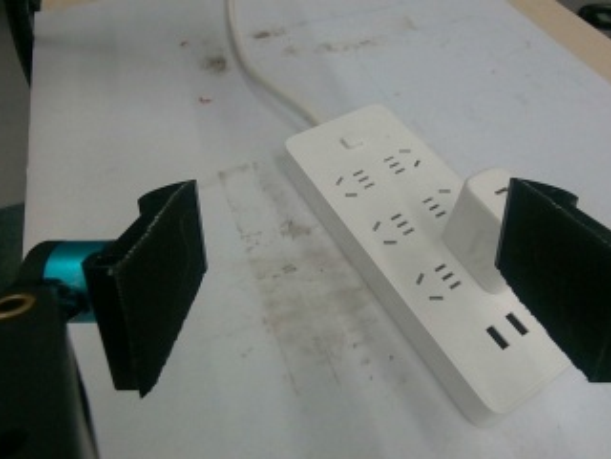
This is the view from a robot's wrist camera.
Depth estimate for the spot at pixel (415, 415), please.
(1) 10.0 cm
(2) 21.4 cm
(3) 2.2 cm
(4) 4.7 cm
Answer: (2)
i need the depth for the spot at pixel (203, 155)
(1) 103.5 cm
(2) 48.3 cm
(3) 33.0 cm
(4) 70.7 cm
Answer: (3)
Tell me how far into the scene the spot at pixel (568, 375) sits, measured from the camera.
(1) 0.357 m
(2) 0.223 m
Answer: (2)
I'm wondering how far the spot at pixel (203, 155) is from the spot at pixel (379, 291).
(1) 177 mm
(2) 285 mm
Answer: (1)
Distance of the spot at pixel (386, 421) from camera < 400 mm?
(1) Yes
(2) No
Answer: (1)
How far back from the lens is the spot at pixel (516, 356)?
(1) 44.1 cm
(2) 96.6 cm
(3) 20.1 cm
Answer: (3)
